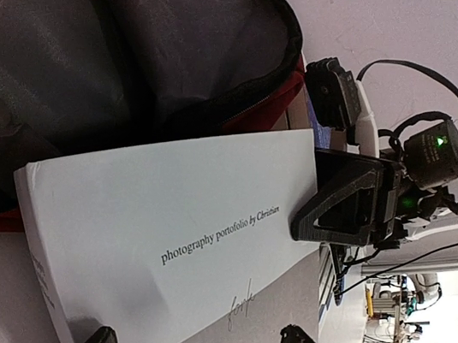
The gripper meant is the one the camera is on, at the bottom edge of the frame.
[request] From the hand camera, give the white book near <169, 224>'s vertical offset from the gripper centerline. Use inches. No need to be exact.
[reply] 1 in up
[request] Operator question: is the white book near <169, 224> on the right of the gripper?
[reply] No
